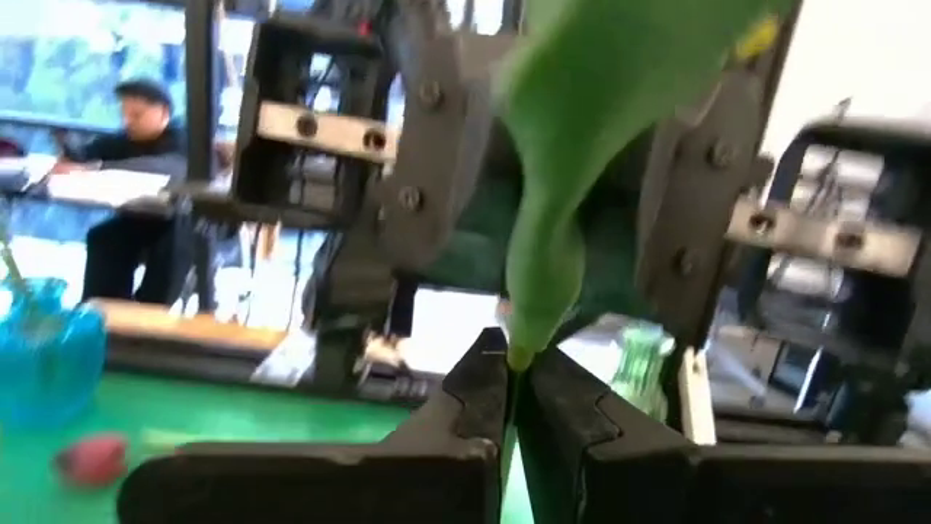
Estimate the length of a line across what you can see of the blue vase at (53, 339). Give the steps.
True size ≈ 13.3 cm
Edge pixels: (53, 280), (53, 427)
Size in pixels = 427 - 280 = 147 px
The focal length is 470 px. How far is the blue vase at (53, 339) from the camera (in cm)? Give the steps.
Depth = focal length * true size / size in pixels = 470 * 13.3 / 147 = 42.5 cm
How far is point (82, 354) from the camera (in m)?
0.42
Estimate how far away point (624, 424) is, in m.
0.06
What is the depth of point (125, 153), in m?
2.25
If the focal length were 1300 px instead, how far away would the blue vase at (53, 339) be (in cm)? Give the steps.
Depth = focal length * true size / size in pixels = 1300 * 13.3 / 147 = 117.6 cm
